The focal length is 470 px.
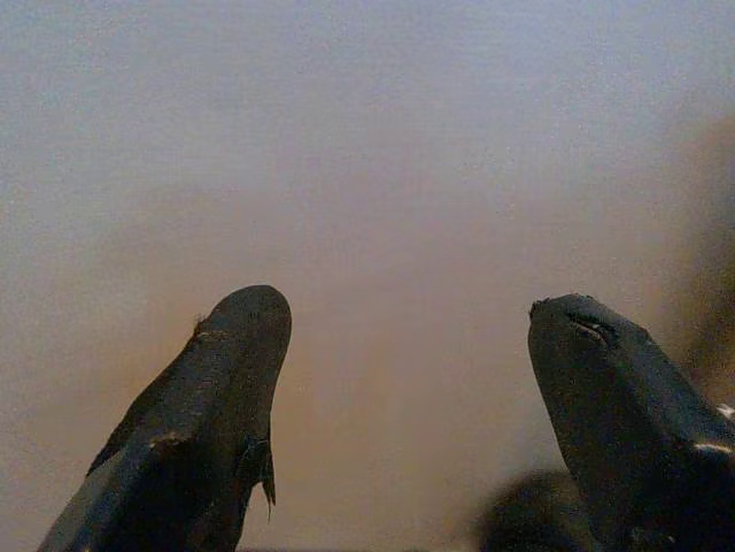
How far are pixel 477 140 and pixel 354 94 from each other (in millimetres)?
64

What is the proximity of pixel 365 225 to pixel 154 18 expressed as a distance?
0.114 meters

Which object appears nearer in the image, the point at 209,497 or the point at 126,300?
the point at 209,497

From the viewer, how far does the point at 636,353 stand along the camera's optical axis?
71 mm

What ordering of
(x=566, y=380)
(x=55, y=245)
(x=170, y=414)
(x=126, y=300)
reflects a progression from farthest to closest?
(x=126, y=300) → (x=55, y=245) → (x=566, y=380) → (x=170, y=414)

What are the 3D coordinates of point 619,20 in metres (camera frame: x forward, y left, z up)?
(0.193, -0.104, 0.110)

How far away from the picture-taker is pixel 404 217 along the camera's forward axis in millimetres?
223

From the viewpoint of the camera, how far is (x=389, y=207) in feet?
0.709

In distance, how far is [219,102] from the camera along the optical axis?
0.162m

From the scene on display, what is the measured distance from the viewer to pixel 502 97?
19.9 cm

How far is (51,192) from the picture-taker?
0.530ft

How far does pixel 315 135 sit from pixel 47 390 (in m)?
0.169

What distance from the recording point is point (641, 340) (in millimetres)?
74

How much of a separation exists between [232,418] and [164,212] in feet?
0.440

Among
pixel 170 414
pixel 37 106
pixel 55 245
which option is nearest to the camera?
pixel 170 414

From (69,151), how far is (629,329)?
172 mm

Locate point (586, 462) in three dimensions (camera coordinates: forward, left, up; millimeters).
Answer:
(78, -36, -30)

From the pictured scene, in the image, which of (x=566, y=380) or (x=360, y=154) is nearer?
(x=566, y=380)

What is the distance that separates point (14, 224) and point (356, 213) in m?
0.129

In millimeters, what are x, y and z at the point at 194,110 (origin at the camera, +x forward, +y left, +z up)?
(161, 61, 59)

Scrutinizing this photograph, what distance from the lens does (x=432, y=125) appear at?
0.197 meters

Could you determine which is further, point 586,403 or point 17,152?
point 17,152

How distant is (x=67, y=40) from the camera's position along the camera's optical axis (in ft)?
0.449
